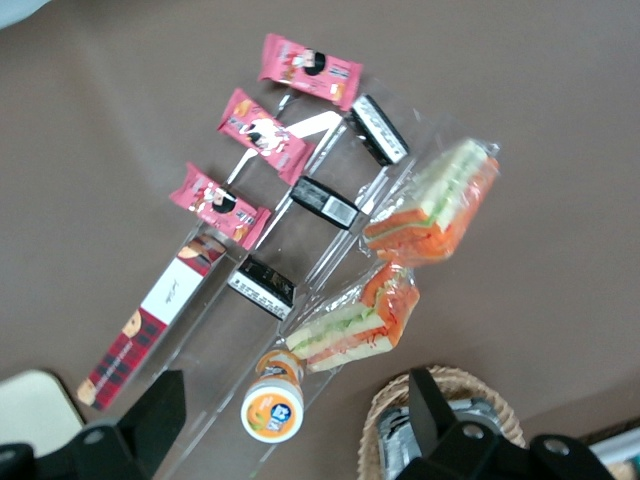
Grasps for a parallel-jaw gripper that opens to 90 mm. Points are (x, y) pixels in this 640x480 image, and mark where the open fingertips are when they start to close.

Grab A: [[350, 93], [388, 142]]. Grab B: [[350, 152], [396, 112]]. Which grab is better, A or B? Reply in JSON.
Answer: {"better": "B", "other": "finger_hits_object"}

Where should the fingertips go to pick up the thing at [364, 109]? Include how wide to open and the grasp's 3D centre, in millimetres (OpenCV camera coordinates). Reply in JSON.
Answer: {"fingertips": [[355, 150], [394, 119]], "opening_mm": 54, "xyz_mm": [55, -116, 422]}

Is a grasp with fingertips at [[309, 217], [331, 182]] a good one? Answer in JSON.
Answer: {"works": true}

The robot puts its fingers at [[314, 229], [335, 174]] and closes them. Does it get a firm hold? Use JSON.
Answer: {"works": true}

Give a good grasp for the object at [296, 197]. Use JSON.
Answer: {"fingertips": [[313, 222], [336, 181]]}

